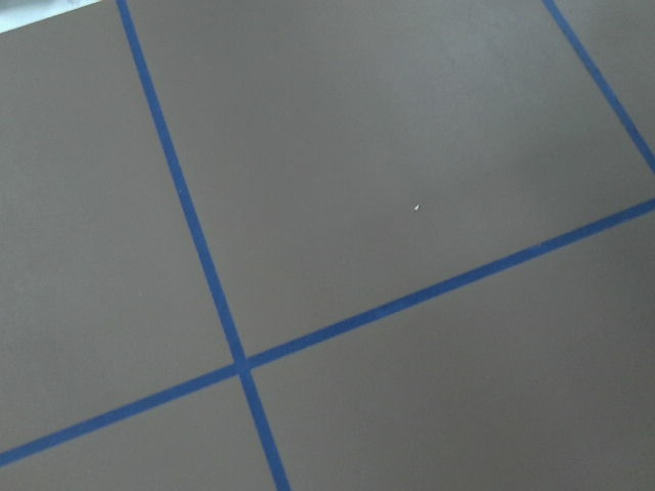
In this photo, does the point at (516, 225) lie less than 1 m from the point the shot was taken from? Reply YES or NO. YES.
the depth at the point at (632, 313) in m? 0.386 m.
Can you tell if the point at (295, 212) is more than 0.8 m away from the camera? Reply YES or NO. NO.
Is the point at (406, 209) less than 0.3 m from the camera? Reply YES or NO. NO.
Please compute the straight-line distance between the point at (406, 209) and the point at (632, 313). Give it in m. 0.201 m.
